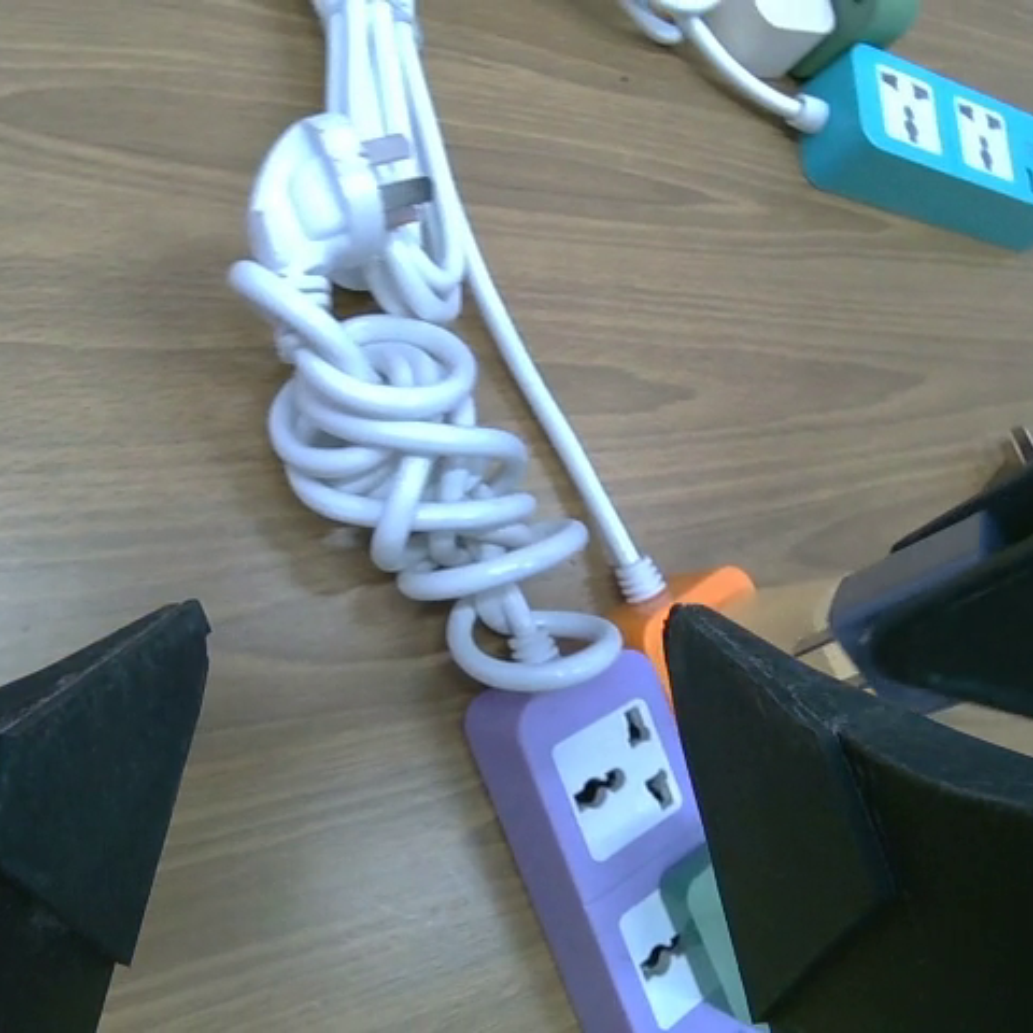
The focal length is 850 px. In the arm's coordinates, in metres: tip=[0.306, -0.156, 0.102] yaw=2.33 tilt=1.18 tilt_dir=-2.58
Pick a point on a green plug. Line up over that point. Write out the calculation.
Green plug: at (876, 31)
Spot straight below the gripper: (304, 665)
Offset right in the picture: about 0.213 m
Offset up in the picture: about 0.257 m
Picture right, in the arm's axes = (cos(yaw), sin(yaw)) = (cos(2.33), sin(2.33)) = (-0.688, 0.725)
Picture up, in the arm's axes = (-sin(yaw), cos(yaw)) = (-0.725, -0.688)
Move = offset right * picture right + offset up * picture up = 0.213 * (-0.688, 0.725) + 0.257 * (-0.725, -0.688) = (-0.333, -0.022) m
Goal = tip + move = (0.306, -0.156) + (-0.333, -0.022) = (-0.027, -0.178) m
Distance to move = sqrt((-0.333)^2 + (-0.022)^2) = 0.334 m
Lined up before the move (within 0.02 m)? 0.334 >= 0.02, so no
